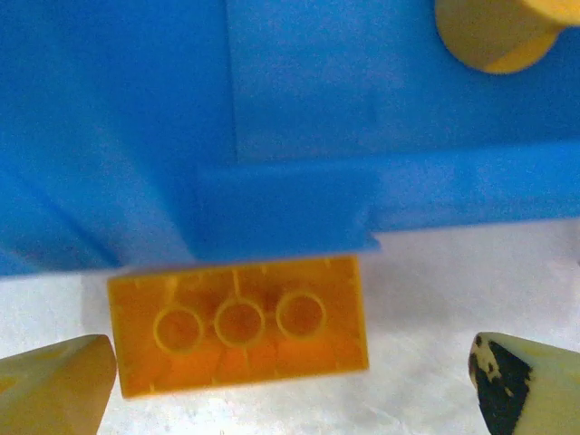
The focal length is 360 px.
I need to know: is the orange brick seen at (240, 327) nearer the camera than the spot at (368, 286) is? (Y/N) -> Y
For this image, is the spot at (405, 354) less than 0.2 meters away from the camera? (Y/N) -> Y
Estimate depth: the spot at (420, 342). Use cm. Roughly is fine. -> The distance from the camera to the spot at (420, 342) is 11 centimeters.
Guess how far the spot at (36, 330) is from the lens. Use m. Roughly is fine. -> The range from the camera to the spot at (36, 330) is 0.11 meters.
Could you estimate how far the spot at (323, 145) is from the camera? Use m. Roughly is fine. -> The z-distance from the camera to the spot at (323, 145) is 0.11 meters.
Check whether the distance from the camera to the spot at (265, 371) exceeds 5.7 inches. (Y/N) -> N
